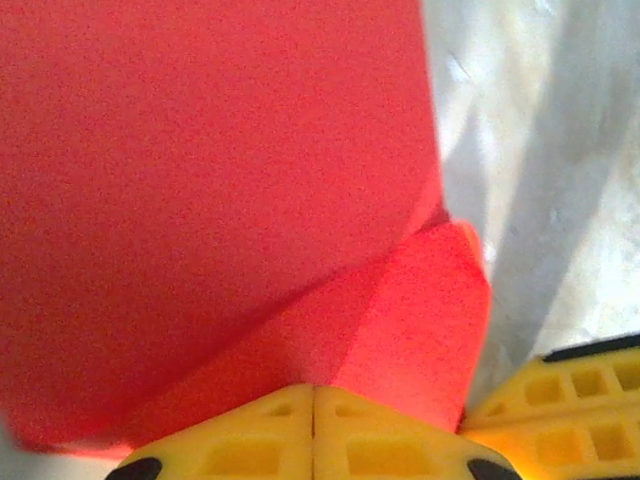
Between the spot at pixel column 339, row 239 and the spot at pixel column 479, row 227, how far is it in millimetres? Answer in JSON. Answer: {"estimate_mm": 58}
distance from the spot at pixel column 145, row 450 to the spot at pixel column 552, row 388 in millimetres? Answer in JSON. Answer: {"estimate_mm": 118}
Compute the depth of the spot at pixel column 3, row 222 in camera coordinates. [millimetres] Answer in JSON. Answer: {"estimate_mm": 56}
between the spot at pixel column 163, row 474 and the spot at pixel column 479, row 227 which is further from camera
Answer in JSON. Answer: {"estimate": "spot at pixel column 479, row 227"}
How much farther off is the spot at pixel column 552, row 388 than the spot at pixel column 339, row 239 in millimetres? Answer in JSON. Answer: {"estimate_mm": 42}
